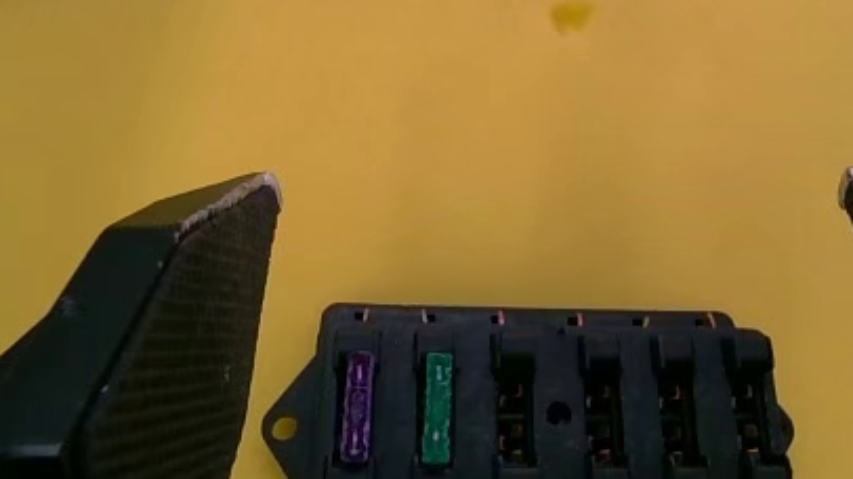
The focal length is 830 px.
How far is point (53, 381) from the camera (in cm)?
6.1
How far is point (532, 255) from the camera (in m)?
0.202
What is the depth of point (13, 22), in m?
0.211
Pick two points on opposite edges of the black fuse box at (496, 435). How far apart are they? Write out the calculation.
Real size ≈ 10.6 cm
Edge pixels: (265, 435), (791, 435)
Size in the image = 791 − 265 = 526 px
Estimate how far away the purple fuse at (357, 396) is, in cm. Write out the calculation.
Real size ≈ 2.0 cm
Edge pixels: (354, 463), (360, 352)
Size in the image = √((360 − 354)² + (463 − 352)²) = 111 px
Depth = focal length × real size ÷ size in the image = 830 × 2.0 ÷ 111 = 15.0 cm
